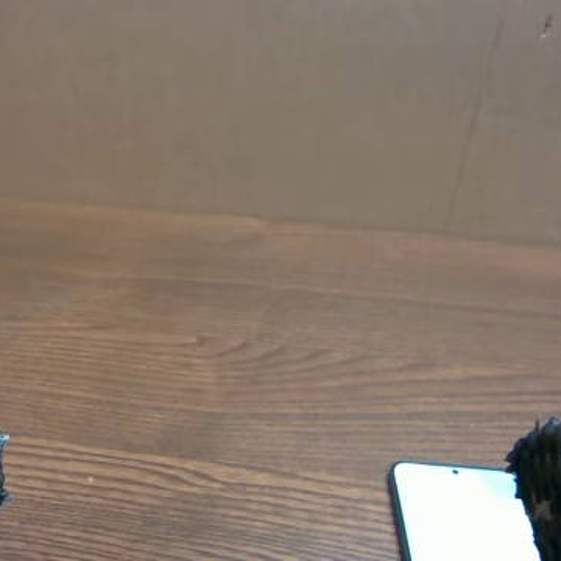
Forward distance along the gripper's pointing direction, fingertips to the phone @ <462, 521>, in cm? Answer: It's 11.6 centimetres.
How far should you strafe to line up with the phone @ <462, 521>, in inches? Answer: It comes to 4.6 inches to the right.
